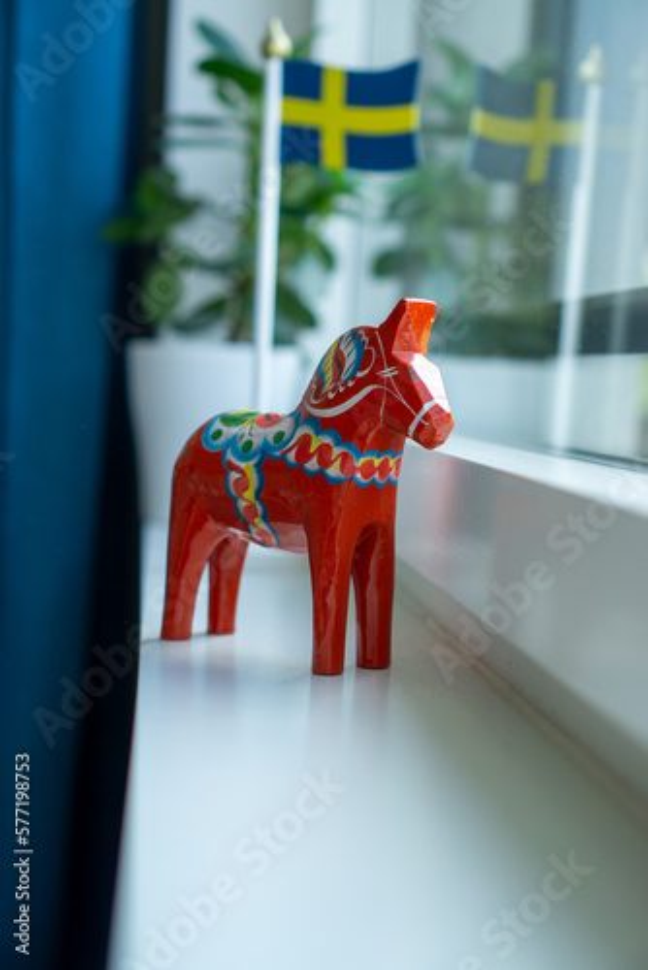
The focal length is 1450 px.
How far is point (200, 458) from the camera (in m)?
0.645
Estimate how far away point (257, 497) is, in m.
0.624
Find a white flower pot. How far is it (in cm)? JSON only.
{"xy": [193, 400], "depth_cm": 99.8}
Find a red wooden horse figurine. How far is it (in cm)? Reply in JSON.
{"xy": [311, 485], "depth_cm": 60.7}
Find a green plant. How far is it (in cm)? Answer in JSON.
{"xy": [179, 208], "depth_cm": 113.6}
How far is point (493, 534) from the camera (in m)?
0.614
